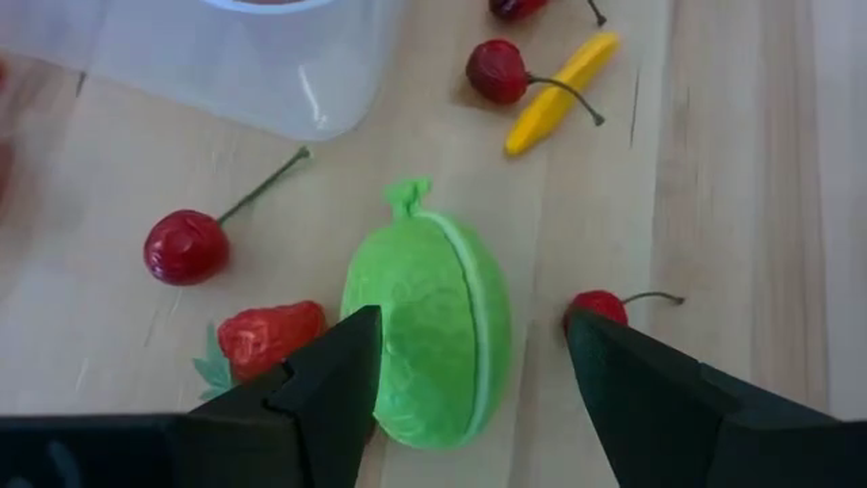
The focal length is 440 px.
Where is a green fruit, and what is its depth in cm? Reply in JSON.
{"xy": [432, 332], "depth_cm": 11.6}
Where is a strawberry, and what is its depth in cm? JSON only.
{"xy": [264, 338], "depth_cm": 12.4}
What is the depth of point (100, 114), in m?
0.156
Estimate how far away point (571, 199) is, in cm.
17.3
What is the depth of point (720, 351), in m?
0.170
